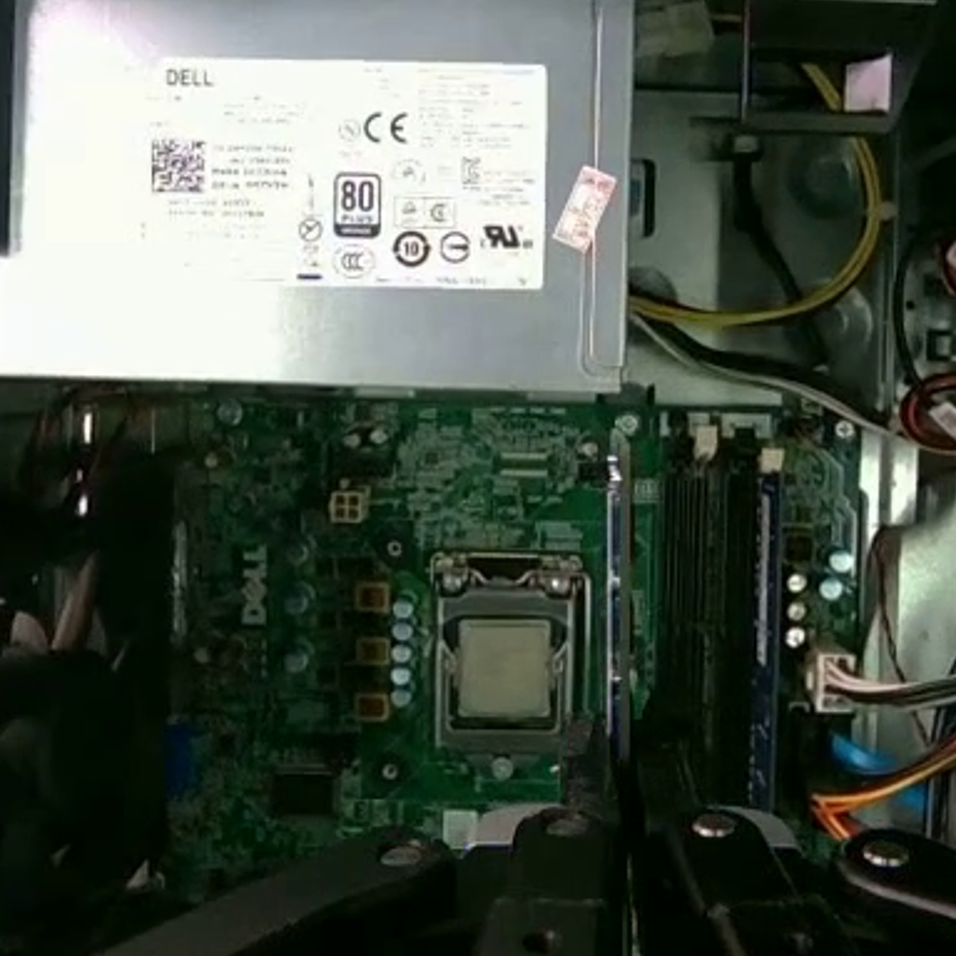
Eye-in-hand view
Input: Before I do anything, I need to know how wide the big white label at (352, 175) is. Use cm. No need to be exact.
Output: 4 cm
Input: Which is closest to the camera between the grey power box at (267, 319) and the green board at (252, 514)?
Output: the grey power box
